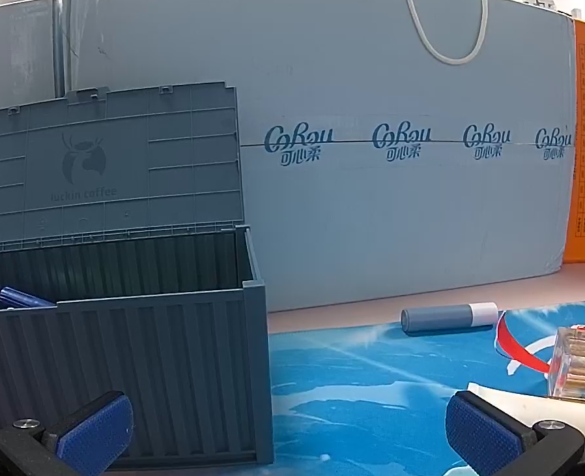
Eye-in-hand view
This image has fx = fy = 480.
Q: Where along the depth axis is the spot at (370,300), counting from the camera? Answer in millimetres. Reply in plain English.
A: The camera is 418 millimeters from the spot at (370,300).
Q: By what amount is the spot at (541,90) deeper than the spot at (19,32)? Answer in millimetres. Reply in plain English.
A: I'd say 94 millimeters.
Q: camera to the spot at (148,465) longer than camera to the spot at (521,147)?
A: no
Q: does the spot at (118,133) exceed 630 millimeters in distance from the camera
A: no
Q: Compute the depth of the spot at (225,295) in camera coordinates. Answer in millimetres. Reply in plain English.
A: I'd say 194 millimeters.
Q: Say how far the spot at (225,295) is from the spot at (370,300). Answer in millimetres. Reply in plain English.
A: They're about 245 millimeters apart.
